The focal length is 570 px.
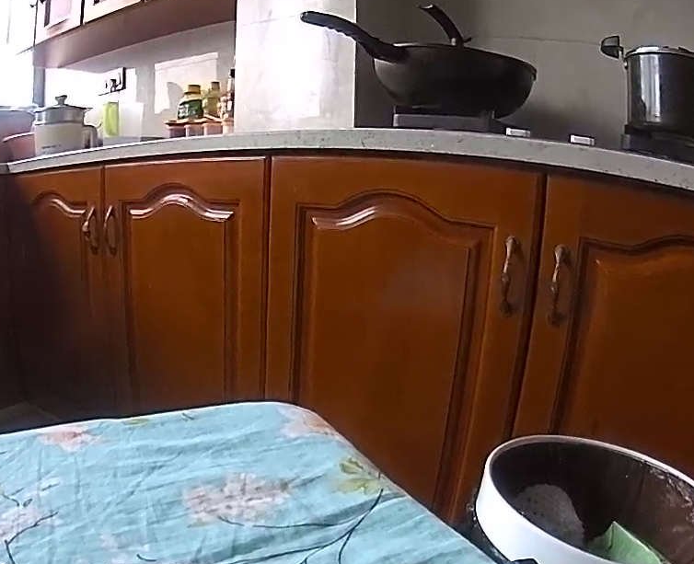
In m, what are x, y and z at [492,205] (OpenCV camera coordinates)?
(0.193, -0.104, 0.743)

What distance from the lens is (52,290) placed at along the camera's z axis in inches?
47.86

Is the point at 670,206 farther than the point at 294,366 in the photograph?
No

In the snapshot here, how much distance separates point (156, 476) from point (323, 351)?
57.6cm

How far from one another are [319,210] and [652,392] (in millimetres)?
535

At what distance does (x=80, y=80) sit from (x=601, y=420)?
77.19 inches

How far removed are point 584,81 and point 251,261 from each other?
78.1 centimetres

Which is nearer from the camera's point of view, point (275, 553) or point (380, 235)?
point (275, 553)

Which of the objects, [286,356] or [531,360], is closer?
[531,360]

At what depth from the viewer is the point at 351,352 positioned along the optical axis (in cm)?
86.9

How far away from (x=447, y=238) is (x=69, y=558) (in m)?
0.639

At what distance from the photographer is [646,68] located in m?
0.802

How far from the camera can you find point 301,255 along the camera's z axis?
88.9 cm

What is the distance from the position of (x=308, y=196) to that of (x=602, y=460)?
592 mm

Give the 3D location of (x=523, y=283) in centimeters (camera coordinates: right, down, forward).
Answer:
(23.1, -0.3, 73.5)

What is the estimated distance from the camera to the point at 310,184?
0.867m

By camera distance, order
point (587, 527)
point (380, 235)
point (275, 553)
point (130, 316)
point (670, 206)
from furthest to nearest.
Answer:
point (130, 316) > point (380, 235) > point (670, 206) > point (587, 527) > point (275, 553)

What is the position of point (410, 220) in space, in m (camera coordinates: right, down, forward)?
(0.089, -0.087, 0.799)

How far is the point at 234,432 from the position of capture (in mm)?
397

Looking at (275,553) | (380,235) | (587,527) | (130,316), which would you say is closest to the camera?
(275,553)

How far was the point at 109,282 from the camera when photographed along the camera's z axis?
1115mm

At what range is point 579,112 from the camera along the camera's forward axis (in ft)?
3.627

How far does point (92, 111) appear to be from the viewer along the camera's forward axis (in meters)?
1.443
